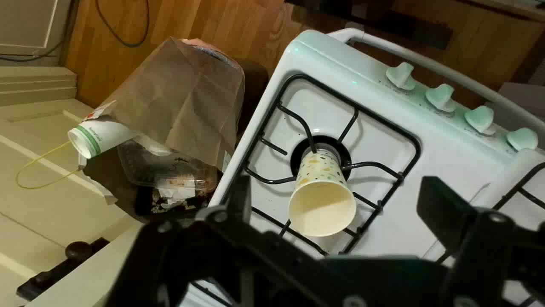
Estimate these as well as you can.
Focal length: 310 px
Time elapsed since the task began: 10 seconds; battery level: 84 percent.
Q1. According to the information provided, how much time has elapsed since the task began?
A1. 10 seconds

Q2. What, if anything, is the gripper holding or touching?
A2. The gripper does not appear to be holding or touching any object.

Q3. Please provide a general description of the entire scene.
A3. The photo shows a kitchen area viewed from above, with a white stove that has black grates and pale green knobs. A patterned cup lies on one of the burners, and a brown paper bag containing discarded items stands beside the stove. Wooden flooring and cream-coloured cabinets are visible around them, and dark gripper parts appear in the foreground.

Q4. Depth to the paper bag at pixel (179,98), please.
A4. ~66.2cm

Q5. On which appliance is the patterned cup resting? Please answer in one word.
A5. Stove

Q6. Camera distance of the cream patterned cup at pixel (321,170)?
A6. ~41.2cm

